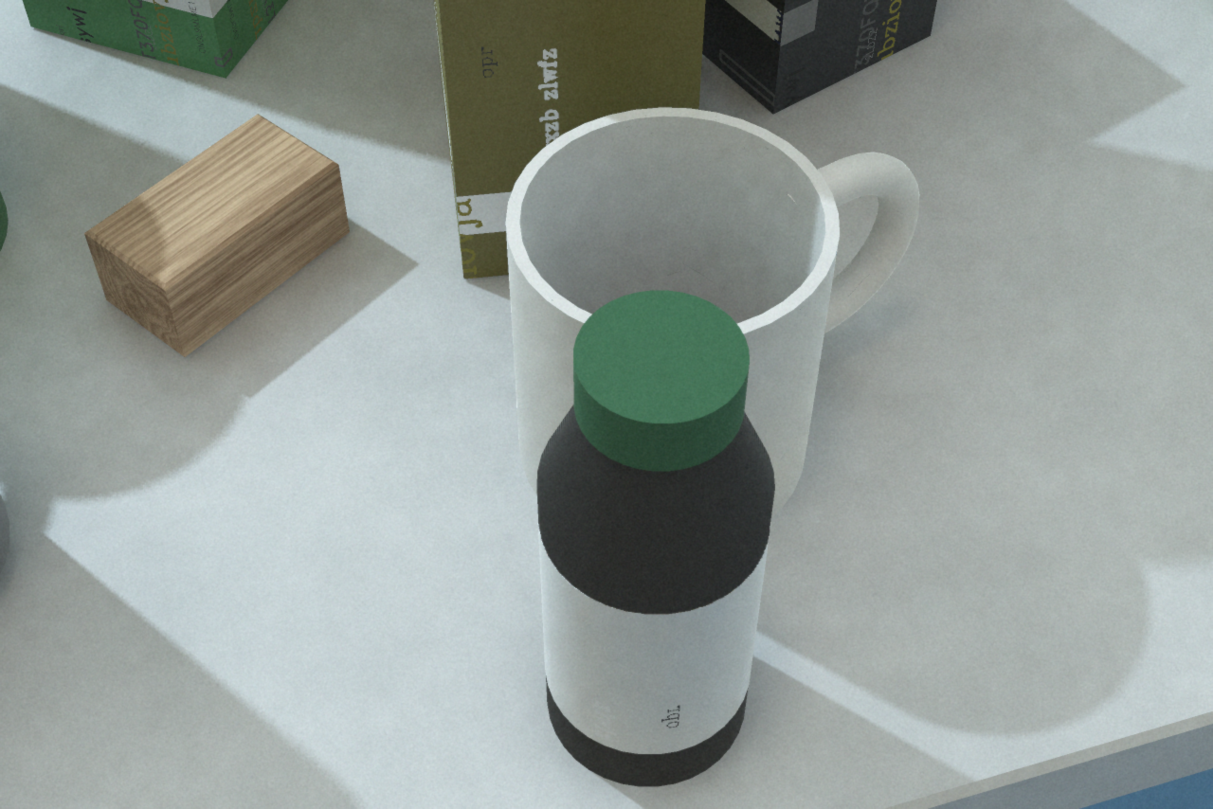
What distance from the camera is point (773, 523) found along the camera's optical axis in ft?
1.337

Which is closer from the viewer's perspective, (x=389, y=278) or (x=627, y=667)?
(x=627, y=667)

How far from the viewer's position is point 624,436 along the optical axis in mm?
283

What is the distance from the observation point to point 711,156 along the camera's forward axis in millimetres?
393

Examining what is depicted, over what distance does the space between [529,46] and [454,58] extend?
0.058ft

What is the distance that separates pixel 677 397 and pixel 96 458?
0.641 ft

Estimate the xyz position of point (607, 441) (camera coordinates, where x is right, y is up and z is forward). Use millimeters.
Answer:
(0, -6, 287)

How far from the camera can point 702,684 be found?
13.16 inches

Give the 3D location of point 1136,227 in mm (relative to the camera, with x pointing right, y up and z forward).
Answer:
(147, 49, 471)

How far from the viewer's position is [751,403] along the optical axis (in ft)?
1.192

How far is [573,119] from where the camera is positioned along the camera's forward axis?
1.373 feet

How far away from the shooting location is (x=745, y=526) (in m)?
0.304

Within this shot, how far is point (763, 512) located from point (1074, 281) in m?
0.187

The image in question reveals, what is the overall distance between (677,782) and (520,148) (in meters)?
0.161

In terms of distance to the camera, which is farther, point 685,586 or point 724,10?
point 724,10

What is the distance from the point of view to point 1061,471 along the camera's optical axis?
418 millimetres

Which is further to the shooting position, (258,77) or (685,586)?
(258,77)
